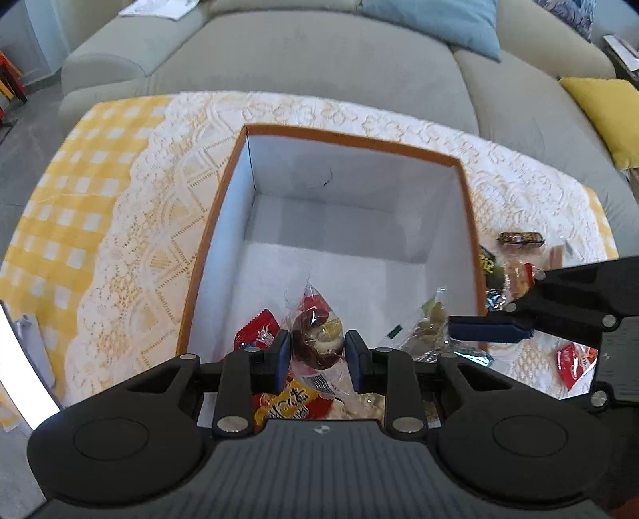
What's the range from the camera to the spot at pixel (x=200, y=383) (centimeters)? 8.9
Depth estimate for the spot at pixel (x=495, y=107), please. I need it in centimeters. 52.4
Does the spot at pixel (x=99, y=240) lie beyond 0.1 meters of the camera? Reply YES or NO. YES.
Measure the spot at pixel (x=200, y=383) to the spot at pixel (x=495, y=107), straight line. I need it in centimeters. 73.9
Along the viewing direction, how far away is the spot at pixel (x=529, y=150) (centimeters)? 48.5
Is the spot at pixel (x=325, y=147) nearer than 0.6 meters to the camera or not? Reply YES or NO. YES.
